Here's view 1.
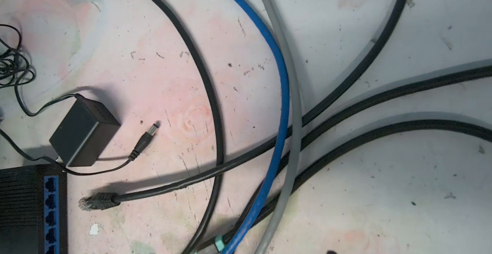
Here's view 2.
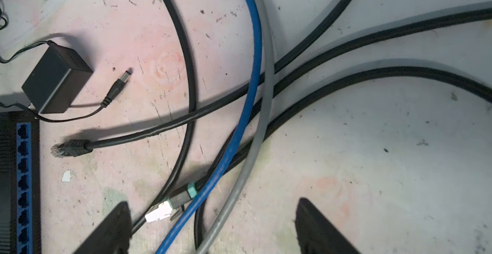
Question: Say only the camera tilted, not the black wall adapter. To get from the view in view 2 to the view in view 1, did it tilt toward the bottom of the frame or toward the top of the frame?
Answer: toward the top of the frame

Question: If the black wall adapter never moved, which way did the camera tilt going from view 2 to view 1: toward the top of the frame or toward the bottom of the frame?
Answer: toward the top of the frame

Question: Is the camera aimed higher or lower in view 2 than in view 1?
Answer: lower

